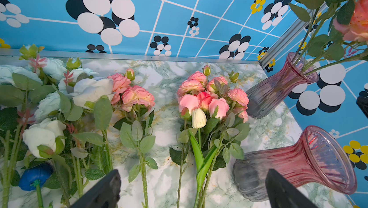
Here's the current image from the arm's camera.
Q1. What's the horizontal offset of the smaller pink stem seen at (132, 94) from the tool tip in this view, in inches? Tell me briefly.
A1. Best guess: 5.3 inches to the left.

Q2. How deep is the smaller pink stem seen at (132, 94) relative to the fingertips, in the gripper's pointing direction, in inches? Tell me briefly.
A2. Estimated 9.5 inches.

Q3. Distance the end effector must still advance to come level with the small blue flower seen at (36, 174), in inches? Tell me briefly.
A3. 3.7 inches along the approach axis.

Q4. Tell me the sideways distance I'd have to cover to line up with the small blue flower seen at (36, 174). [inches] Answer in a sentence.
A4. It's 9.6 inches to the left.

